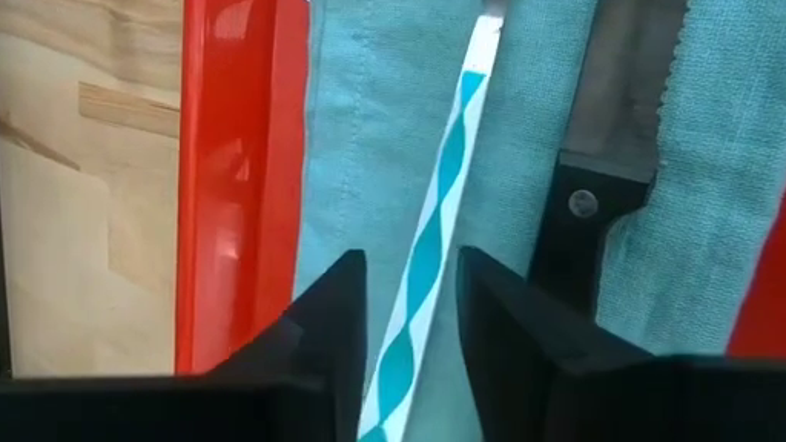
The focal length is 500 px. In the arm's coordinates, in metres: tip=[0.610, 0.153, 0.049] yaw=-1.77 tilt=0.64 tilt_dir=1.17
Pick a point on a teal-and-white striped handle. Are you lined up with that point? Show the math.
Teal-and-white striped handle: at (452, 166)
Going straight down, the gripper lands at: (458, 234)
Gap right in the image: about -0.003 m
Gap up in the image: about 0.018 m
Image right, in the arm's axes = (cos(yaw), sin(yaw)) = (cos(-1.77), sin(-1.77)) = (-0.198, -0.980)
Image up, in the arm's axes = (-sin(yaw), cos(yaw)) = (0.980, -0.198)
Move = gap right * image right + gap up * image up = -0.003 * (-0.198, -0.980) + 0.018 * (0.980, -0.198) = (0.018, -0.001) m
Target = tip + move = (0.610, 0.153) + (0.018, -0.001) = (0.628, 0.152) m
Length of the move = sqrt(0.018^2 + (-0.001)^2) = 0.018 m
Lined up (within 0.02 m)? 0.018 < 0.02, so yes
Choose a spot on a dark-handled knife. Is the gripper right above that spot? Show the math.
Dark-handled knife: at (627, 89)
Going straight down, the gripper lands at: (458, 234)
Gap right in the image: about 0.034 m
Gap up in the image: about 0.038 m
Image right, in the arm's axes = (cos(yaw), sin(yaw)) = (cos(-1.77), sin(-1.77)) = (-0.198, -0.980)
Image up, in the arm's axes = (-sin(yaw), cos(yaw)) = (0.980, -0.198)
Move = gap right * image right + gap up * image up = 0.034 * (-0.198, -0.980) + 0.038 * (0.980, -0.198) = (0.031, -0.041) m
Target = tip + move = (0.610, 0.153) + (0.031, -0.041) = (0.641, 0.112) m
Length of the move = sqrt(0.031^2 + (-0.041)^2) = 0.051 m
Lined up (within 0.02 m)? 0.051 >= 0.02, so no
